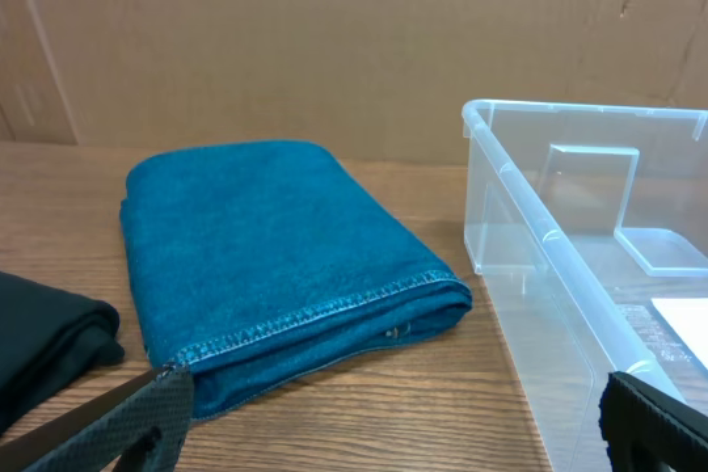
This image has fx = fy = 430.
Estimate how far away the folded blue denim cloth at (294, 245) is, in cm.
32.2
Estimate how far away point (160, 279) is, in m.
0.287
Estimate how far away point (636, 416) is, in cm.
8.1
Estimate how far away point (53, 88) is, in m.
0.554
